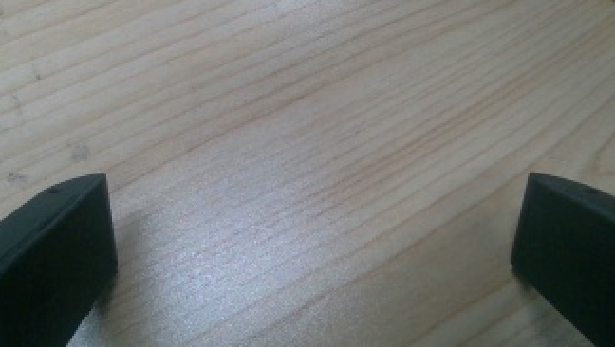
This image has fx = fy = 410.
In this picture, how far from the camera is the point at (471, 279)? (Unit: centimetres) Tell me briefly.
=> Looks like 10.0 centimeters.
hey which is further back, the point at (562, 55) or the point at (122, 120)
Tell me briefly.
=> The point at (562, 55) is the farther one.
What is the depth value of the point at (317, 126)? (Unit: centimetres) Tell me briefly.
=> 11.4 centimeters, roughly.
How far away from the viewer does the point at (350, 107) sit? (Unit: centimetres) Tell me briefly.
=> The depth is 11.8 centimeters.
what is distance of the point at (395, 131) to the camera
(Unit: centimetres) Tell me briefly.
=> 11.6 centimeters.
What's the distance from my viewpoint to the point at (405, 120)? (Unit: centimetres) Tell me briefly.
=> The point at (405, 120) sits about 11.7 centimeters away.
Not the pixel distance, the real one: how far is the point at (317, 126) from the point at (350, 107)? (Unit: centimetres) Tell me briefly.
=> Close to 1.1 centimeters.
Could you tell me how far apart the point at (122, 120) and the point at (405, 120) really are? (Unit: centimetres) Tell me briefly.
=> They're about 7.9 centimeters apart.
